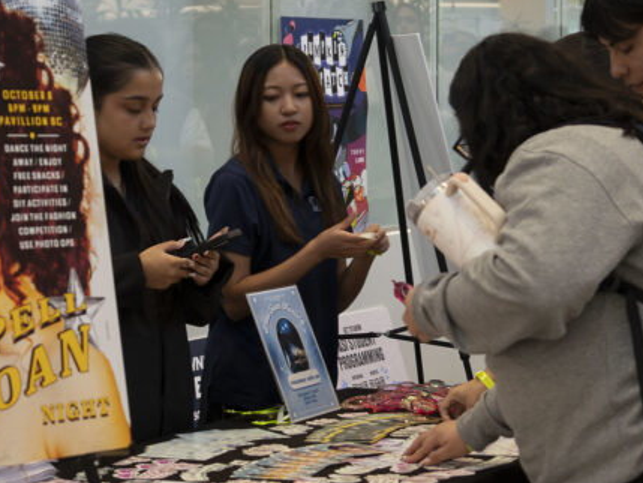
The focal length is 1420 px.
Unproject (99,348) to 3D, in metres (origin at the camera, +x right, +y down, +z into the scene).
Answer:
(-0.35, 0.17, 2.25)

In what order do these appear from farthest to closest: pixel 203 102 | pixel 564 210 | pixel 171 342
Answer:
1. pixel 203 102
2. pixel 171 342
3. pixel 564 210

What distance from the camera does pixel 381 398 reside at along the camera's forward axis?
11.0ft

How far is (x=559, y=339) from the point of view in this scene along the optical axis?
81.9 inches

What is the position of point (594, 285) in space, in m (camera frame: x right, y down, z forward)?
(0.38, 0.06, 1.98)

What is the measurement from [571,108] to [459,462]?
86cm

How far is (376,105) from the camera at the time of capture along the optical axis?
6872 mm

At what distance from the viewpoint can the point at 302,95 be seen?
337 centimetres

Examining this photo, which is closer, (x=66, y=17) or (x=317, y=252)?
(x=66, y=17)

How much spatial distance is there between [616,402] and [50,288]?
0.87m

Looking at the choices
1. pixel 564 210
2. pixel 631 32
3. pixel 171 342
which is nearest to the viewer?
pixel 564 210

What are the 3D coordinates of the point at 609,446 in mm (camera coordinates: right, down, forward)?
(417, 296, 2055)

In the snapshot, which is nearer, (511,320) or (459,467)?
(511,320)

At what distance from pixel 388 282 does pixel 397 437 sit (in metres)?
3.80

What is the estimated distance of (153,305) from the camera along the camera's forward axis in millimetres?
2982

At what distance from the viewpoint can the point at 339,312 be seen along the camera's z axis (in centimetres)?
358

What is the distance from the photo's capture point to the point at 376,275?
21.8ft

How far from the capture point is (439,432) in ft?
8.71

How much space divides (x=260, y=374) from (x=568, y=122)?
1.33m

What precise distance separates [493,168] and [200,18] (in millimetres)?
3806

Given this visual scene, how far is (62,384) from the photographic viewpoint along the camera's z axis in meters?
2.20

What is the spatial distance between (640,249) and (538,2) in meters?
5.99

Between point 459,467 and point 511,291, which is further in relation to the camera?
point 459,467
